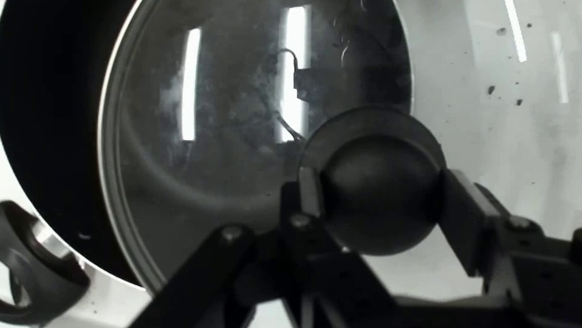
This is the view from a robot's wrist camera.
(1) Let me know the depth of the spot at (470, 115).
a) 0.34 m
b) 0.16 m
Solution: a
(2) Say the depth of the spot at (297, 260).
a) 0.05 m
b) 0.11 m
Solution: b
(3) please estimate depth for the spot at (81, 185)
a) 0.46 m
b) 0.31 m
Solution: b
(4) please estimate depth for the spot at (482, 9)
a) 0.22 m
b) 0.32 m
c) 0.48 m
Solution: b
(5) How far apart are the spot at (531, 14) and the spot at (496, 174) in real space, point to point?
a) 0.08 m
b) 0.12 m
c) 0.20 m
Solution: b
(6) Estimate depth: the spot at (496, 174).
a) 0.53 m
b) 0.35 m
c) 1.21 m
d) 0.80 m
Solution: b
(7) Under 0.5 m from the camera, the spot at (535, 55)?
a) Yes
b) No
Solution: a
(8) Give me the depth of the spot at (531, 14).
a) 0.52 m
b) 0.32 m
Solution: b
